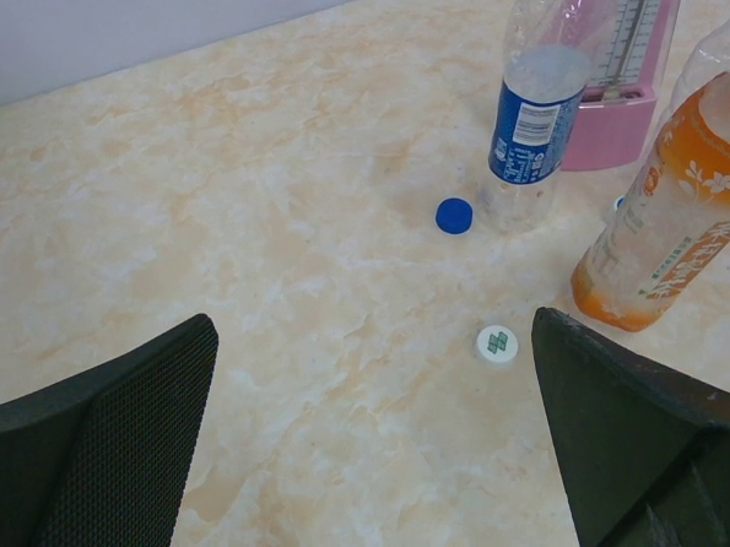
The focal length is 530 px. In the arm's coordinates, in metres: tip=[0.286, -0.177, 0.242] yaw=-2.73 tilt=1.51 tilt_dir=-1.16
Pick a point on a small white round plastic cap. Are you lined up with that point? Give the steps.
Small white round plastic cap: at (495, 341)
Where the gripper would land if lowered straight down: (384, 499)
Offset right in the picture ≈ 0.082 m
Offset up in the picture ≈ 0.105 m
Picture right, in the arm's axes = (cos(yaw), sin(yaw)) = (cos(-2.73), sin(-2.73)) = (-0.916, -0.400)
Picture up, in the arm's axes = (-sin(yaw), cos(yaw)) = (0.400, -0.916)
Move = offset right · picture right + offset up · picture up = 0.082 · (-0.916, -0.400) + 0.105 · (0.400, -0.916) = (-0.033, -0.129) m
Goal = tip + move = (0.286, -0.177) + (-0.033, -0.129) = (0.253, -0.306) m
Distance to move = √((-0.033)² + (-0.129)²) = 0.133 m
Lined up (within 0.02 m)? 0.133 ≥ 0.02, so no
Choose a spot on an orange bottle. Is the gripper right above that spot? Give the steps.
Orange bottle: at (729, 155)
Where the gripper would land if lowered straight down: (384, 499)
Offset right in the picture ≈ 0.159 m
Offset up in the picture ≈ 0.103 m
Picture right, in the arm's axes = (cos(yaw), sin(yaw)) = (cos(-2.73), sin(-2.73)) = (-0.916, -0.400)
Picture up, in the arm's axes = (-sin(yaw), cos(yaw)) = (0.400, -0.916)
Move = offset right · picture right + offset up · picture up = 0.159 · (-0.916, -0.400) + 0.103 · (0.400, -0.916) = (-0.104, -0.158) m
Goal = tip + move = (0.286, -0.177) + (-0.104, -0.158) = (0.182, -0.335) m
Distance to move = √((-0.104)² + (-0.158)²) = 0.189 m
Lined up (within 0.02 m)? 0.189 ≥ 0.02, so no
